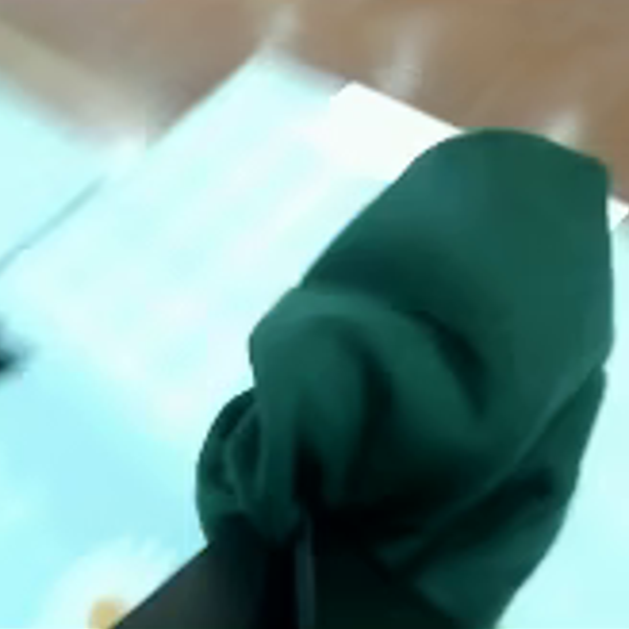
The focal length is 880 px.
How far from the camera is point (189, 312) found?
76.4 centimetres

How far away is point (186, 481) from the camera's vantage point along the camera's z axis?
26.25 inches

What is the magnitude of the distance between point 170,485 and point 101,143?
1.339ft

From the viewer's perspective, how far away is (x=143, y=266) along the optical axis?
0.809 metres

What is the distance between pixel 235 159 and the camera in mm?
853

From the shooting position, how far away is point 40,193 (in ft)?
2.931

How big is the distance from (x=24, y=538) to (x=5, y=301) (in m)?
0.258

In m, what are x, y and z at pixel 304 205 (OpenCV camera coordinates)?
(-0.009, -0.098, 0.796)

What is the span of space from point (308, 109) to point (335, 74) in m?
0.045

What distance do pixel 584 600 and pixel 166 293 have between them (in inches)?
17.00

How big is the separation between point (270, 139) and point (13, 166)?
0.287 m

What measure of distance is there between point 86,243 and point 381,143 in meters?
0.297

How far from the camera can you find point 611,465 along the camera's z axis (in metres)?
0.582

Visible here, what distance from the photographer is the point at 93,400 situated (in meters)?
0.737

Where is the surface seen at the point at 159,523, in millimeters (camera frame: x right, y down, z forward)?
(-117, 158, 651)

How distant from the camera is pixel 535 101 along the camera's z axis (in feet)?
2.525

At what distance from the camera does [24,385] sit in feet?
2.523

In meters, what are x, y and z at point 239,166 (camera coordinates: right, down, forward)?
(-0.072, -0.141, 0.847)
